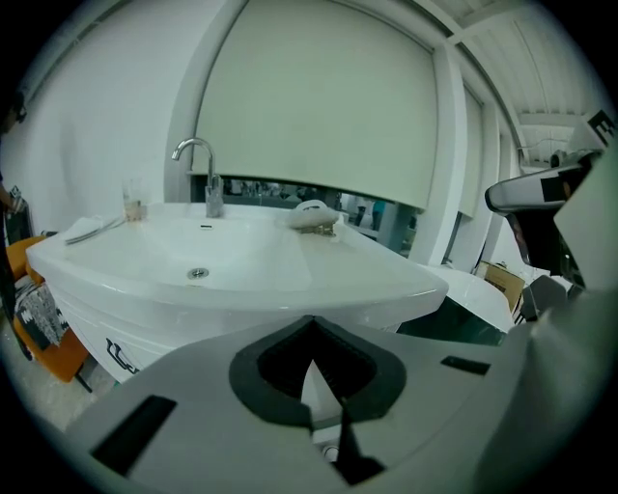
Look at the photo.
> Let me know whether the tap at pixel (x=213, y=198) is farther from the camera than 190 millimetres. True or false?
True.
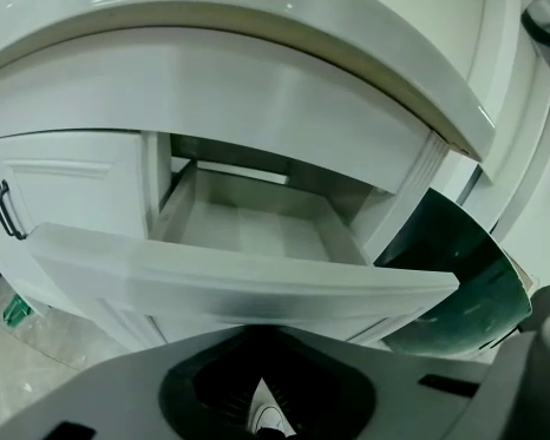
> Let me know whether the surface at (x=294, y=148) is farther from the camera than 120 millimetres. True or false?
True.
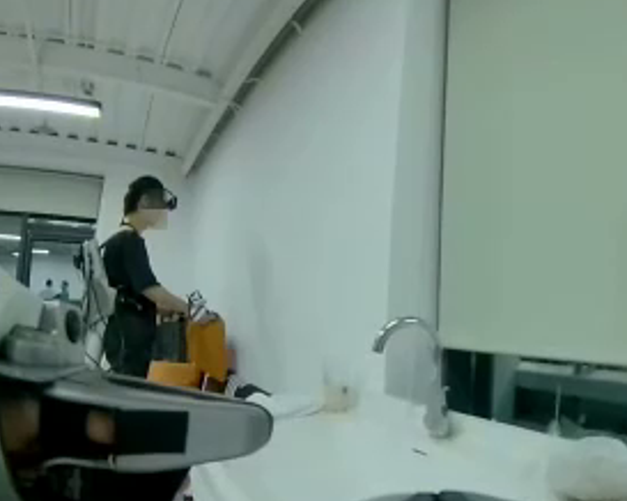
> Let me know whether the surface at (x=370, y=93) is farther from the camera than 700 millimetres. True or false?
True.
